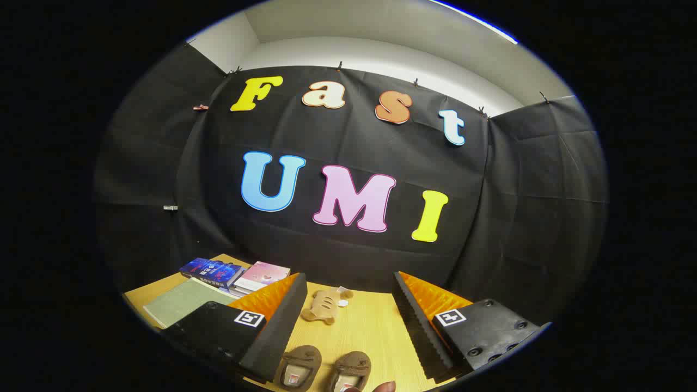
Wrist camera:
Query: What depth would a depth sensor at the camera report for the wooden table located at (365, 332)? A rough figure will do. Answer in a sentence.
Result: The distance between the lens and the wooden table located at (365, 332) is 0.43 meters.
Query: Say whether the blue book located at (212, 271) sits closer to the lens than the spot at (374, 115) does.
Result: Yes
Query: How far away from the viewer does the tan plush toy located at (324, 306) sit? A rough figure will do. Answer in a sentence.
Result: Seen from the camera, the tan plush toy located at (324, 306) lies at a depth of 0.50 meters.
